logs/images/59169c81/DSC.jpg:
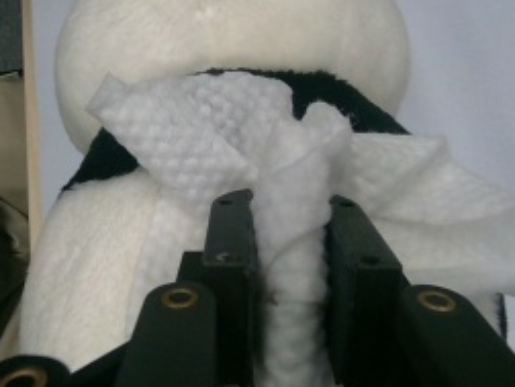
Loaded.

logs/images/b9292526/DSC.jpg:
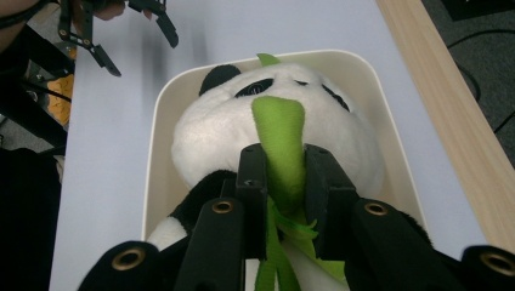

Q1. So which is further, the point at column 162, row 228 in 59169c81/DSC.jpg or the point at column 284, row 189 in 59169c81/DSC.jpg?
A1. point at column 162, row 228 in 59169c81/DSC.jpg

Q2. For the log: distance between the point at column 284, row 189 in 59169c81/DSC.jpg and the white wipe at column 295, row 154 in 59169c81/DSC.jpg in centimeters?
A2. 1.1

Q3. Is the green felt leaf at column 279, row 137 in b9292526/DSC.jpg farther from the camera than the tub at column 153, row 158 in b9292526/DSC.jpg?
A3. no

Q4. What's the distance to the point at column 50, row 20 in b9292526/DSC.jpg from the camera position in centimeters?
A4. 145.2

